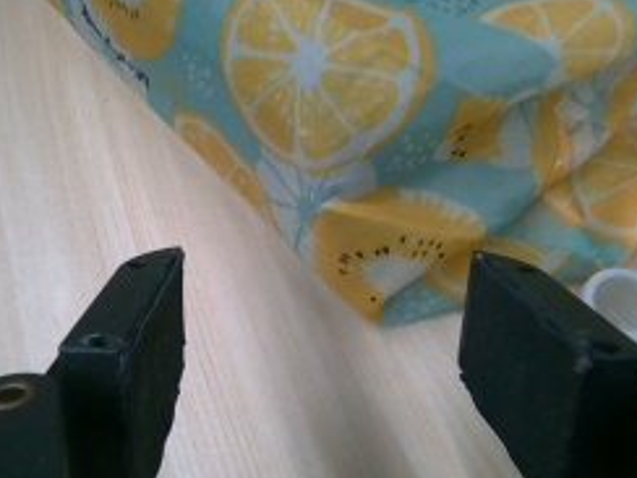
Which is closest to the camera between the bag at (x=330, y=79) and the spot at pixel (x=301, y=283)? the bag at (x=330, y=79)
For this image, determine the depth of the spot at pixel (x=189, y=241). 17.7 centimetres
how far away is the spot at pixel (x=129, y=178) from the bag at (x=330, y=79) 9.0 centimetres
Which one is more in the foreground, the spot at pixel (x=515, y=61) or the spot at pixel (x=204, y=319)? the spot at pixel (x=515, y=61)
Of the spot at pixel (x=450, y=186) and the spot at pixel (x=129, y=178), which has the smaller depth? the spot at pixel (x=450, y=186)
